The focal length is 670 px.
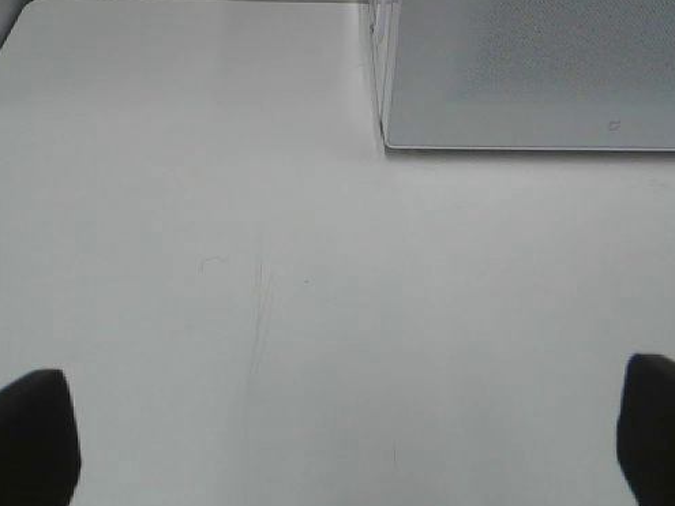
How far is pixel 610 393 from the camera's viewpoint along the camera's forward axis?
39.7 centimetres

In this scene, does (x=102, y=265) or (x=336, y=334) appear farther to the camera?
(x=102, y=265)

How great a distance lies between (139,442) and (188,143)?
254 millimetres

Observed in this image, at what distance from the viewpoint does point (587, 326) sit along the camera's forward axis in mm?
428

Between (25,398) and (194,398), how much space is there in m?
0.296

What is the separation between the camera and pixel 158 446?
1.227ft

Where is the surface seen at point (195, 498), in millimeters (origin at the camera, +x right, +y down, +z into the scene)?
(-73, 127, 355)

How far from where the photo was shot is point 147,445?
14.75 inches

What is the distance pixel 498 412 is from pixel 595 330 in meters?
0.091

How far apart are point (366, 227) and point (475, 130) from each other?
11.3 centimetres

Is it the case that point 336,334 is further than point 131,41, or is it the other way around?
point 131,41

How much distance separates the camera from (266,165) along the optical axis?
526mm

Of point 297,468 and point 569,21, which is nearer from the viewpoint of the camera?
point 297,468

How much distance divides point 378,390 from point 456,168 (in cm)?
20.8

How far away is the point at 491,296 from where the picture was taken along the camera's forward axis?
0.444 metres

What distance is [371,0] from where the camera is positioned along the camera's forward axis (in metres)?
0.647

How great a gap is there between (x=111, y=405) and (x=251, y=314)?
9.7 cm

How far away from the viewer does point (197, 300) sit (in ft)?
1.441

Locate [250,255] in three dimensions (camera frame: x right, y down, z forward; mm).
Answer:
(-60, 2, 465)

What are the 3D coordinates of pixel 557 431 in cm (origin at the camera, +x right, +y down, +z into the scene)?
(12.4, 10.1, 38.0)

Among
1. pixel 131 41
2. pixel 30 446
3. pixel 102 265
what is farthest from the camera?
pixel 131 41

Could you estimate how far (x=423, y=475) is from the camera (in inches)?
14.30

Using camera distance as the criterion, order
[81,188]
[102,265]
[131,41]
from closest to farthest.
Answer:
[102,265] → [81,188] → [131,41]
